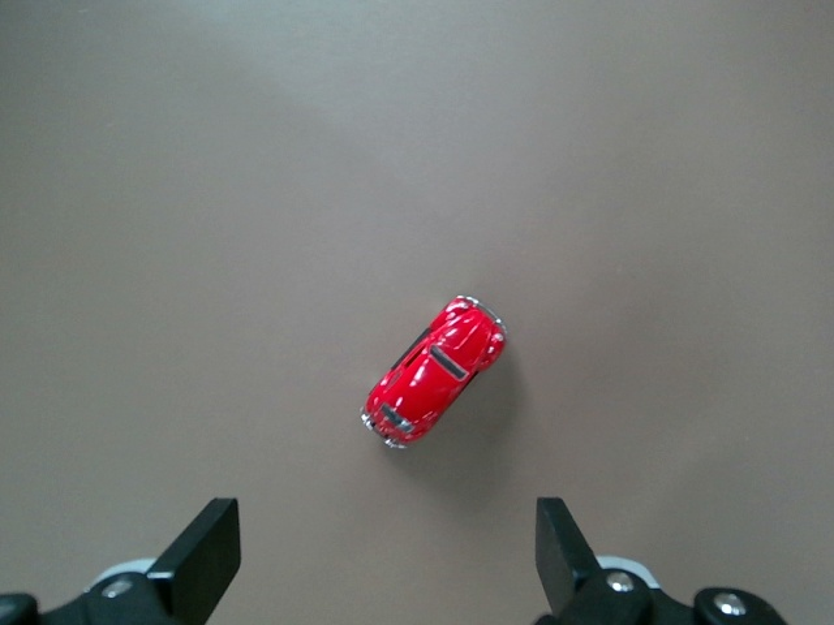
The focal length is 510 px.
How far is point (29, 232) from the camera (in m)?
0.343
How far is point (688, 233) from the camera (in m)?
0.330
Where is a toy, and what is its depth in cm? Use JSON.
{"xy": [434, 371], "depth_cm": 28.8}
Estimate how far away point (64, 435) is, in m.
0.361
